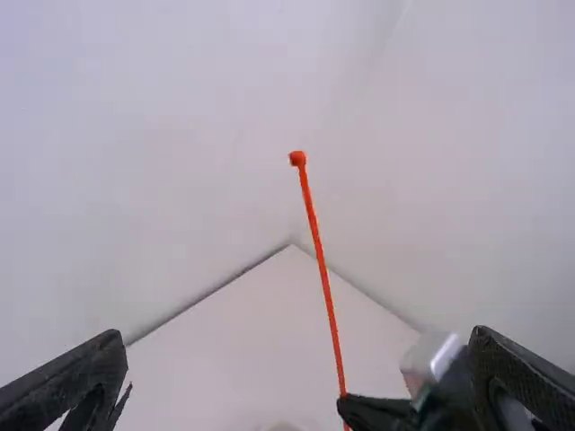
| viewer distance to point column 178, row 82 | 15.8 inches |
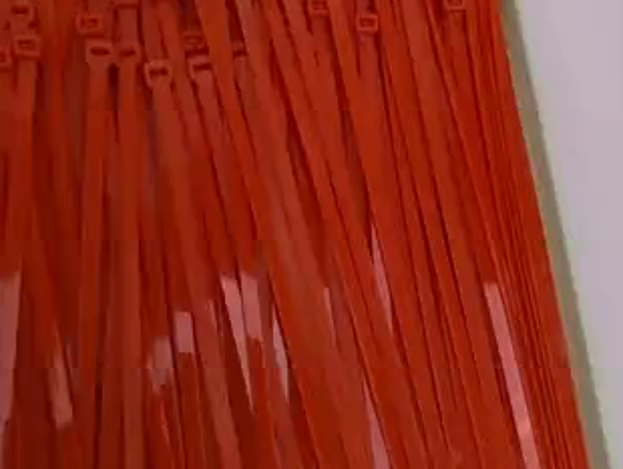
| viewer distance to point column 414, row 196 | 11.3 inches |
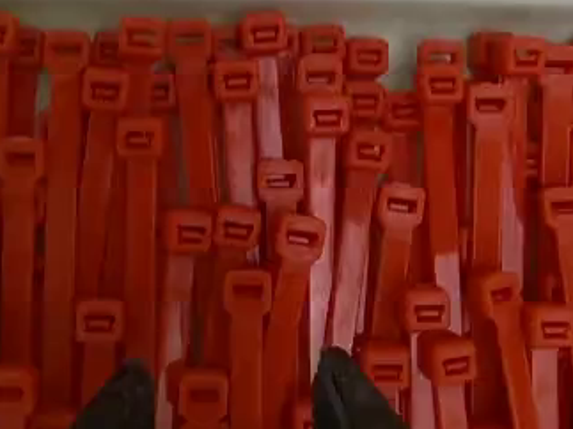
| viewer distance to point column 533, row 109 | 5.9 inches |
